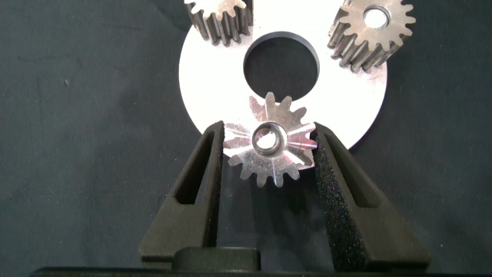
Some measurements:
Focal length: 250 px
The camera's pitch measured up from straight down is 9 deg.
